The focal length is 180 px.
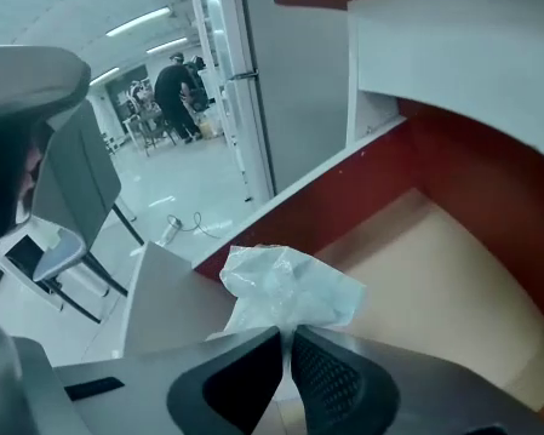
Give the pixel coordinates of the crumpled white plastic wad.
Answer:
[287, 281]

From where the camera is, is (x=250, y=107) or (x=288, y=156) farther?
(x=288, y=156)

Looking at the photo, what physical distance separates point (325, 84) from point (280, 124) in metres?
0.17

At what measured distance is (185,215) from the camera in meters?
1.26

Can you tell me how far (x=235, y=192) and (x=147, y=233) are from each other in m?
0.70

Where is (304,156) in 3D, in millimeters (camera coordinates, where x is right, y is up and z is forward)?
(98, 188, 551)

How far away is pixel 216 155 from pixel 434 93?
211.7 cm

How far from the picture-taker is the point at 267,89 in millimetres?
411

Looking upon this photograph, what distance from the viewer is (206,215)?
1.21 metres

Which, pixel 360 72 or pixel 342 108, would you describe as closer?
pixel 360 72

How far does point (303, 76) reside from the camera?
40.9 centimetres

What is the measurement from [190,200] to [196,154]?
1.04m

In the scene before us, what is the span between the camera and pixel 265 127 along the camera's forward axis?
471 millimetres

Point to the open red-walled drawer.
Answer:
(476, 183)

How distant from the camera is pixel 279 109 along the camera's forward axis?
1.473ft

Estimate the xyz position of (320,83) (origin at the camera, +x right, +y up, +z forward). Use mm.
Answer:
(119, 361, 426)

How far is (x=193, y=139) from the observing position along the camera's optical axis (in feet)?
9.04

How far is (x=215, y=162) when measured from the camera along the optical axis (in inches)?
71.87
